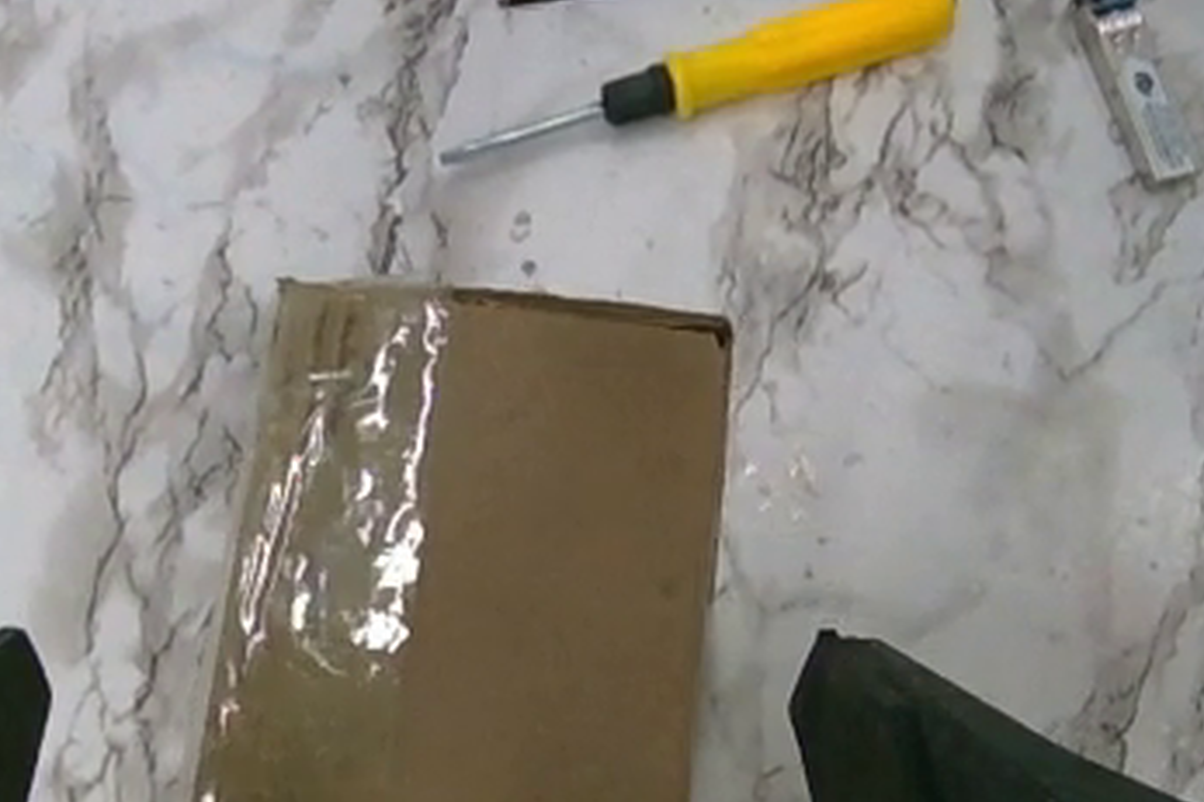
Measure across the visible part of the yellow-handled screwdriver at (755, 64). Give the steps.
Actual size ≈ 15.0 cm
Edge pixels: (439, 163), (956, 2)
Size in pixels = √((956 − 439)² + (163 − 2)²) = 541 px
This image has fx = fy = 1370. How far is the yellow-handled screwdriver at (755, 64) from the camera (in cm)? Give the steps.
Depth = focal length × actual size / size in pixels = 1370 × 15.0 / 541 = 38.0 cm
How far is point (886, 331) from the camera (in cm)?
36.5
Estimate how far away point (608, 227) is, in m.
0.384
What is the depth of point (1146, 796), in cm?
9.8
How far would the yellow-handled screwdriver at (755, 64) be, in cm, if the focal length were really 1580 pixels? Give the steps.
Depth = focal length × actual size / size in pixels = 1580 × 15.0 / 541 = 43.8 cm
